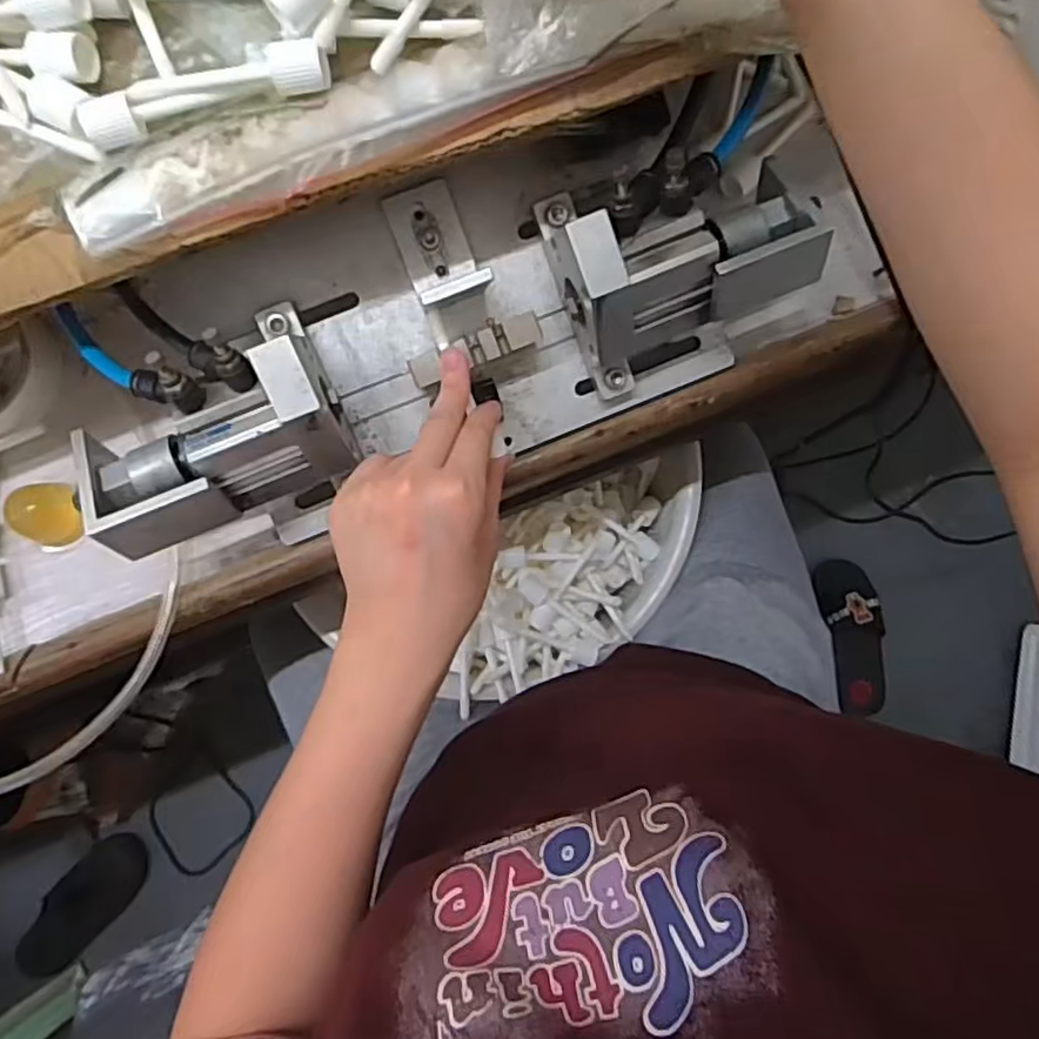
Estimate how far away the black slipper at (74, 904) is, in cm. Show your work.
Edge pixels: (143, 841), (20, 970)
Real span across the view ≈ 25.8 cm
Apparent span = √((143 - 20)² + (970 - 841)²) = 178 px
Focal length ≈ 740 px
Depth = focal length · real span / apparent span = 740 · 25.8 / 178 = 107.3 cm
